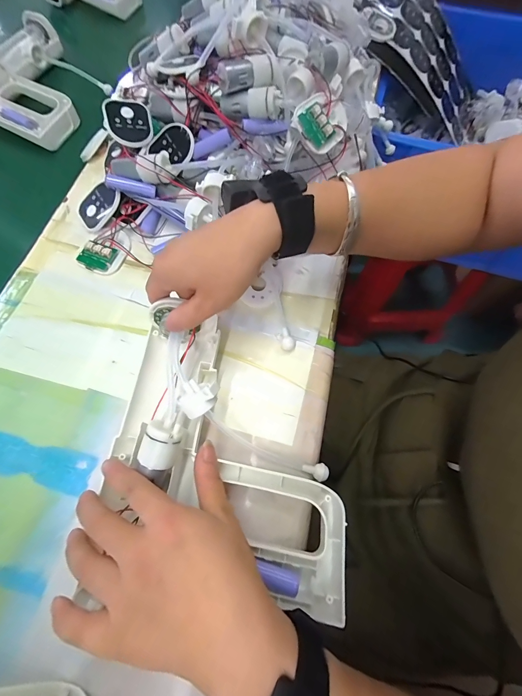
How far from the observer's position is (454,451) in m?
0.301

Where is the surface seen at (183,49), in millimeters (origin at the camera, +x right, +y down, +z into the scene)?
(-90, -349, 357)

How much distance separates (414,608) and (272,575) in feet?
1.038

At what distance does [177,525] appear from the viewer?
0.185 metres

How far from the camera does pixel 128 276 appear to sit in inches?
12.97

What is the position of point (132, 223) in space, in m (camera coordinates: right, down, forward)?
(-0.141, -0.137, 0.335)

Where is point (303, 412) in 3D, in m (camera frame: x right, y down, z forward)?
(0.039, 0.059, 0.278)

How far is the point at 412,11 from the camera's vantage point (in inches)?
19.40

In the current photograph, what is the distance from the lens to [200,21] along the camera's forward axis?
352 mm

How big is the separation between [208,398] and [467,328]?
105.9cm

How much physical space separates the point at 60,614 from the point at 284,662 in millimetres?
131

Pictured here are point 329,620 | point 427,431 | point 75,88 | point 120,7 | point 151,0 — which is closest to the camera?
point 329,620

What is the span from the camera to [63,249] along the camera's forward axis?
0.337 m

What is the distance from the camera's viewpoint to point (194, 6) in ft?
1.207

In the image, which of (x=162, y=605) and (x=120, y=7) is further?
(x=120, y=7)

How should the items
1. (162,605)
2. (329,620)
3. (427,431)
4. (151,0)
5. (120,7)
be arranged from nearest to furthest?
(162,605), (329,620), (427,431), (120,7), (151,0)

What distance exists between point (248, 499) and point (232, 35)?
46.1cm

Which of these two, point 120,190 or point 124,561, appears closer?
point 124,561

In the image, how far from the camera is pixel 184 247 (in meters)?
0.210

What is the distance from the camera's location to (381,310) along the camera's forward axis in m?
0.916

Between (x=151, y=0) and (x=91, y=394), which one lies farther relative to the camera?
(x=151, y=0)

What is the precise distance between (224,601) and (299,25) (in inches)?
21.53

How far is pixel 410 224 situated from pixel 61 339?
333mm
